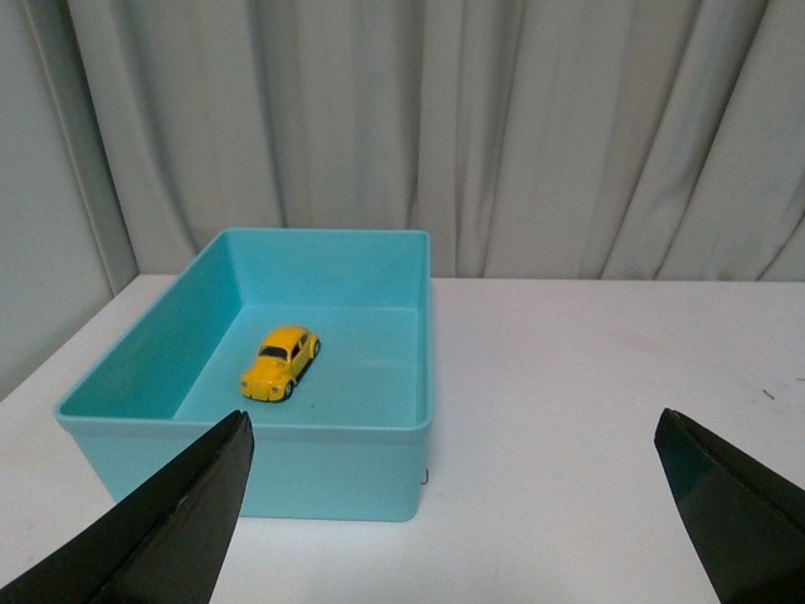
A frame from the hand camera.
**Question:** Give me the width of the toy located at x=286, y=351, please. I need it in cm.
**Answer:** 4.8

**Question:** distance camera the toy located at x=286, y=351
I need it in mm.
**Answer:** 469

